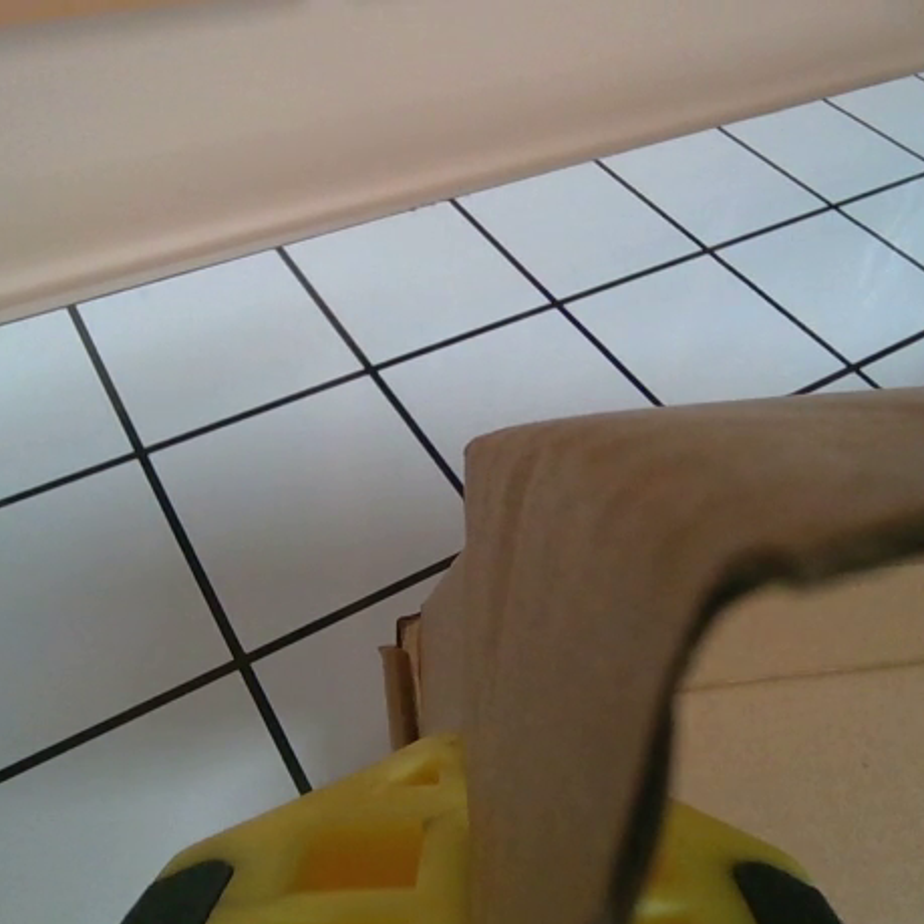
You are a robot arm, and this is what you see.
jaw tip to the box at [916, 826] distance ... 18.3 centimeters
